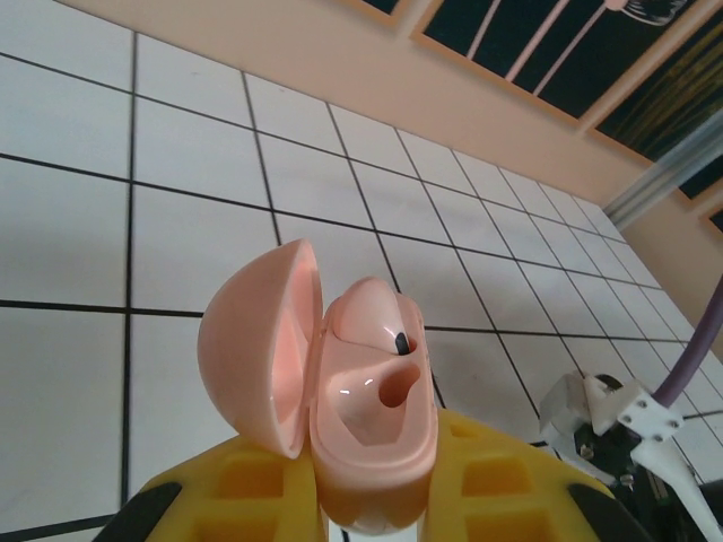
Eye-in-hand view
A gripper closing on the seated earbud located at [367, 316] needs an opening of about 12 mm.
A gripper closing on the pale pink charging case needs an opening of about 45 mm.
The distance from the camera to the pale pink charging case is 70 mm.
